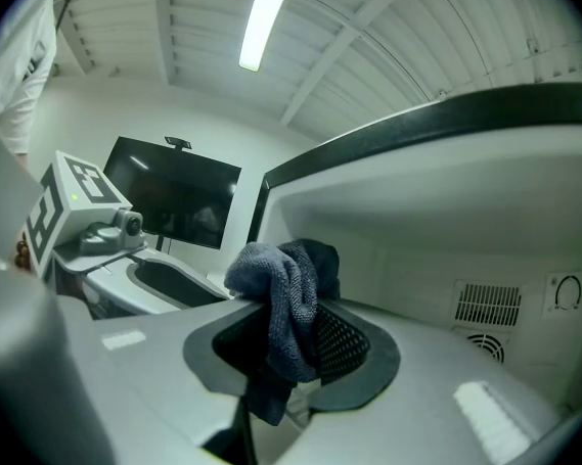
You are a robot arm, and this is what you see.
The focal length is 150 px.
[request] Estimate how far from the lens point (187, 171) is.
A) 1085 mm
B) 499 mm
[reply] A)
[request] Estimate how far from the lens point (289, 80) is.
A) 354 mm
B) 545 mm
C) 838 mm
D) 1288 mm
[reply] D)
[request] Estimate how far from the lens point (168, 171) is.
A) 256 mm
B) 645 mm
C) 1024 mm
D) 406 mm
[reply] C)
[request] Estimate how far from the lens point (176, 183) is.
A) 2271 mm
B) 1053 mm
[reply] B)
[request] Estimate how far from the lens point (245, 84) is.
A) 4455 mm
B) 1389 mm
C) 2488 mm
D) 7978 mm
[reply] B)
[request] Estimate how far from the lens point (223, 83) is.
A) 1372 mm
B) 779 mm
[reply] A)
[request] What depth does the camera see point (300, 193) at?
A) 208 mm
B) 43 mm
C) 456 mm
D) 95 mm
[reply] D)
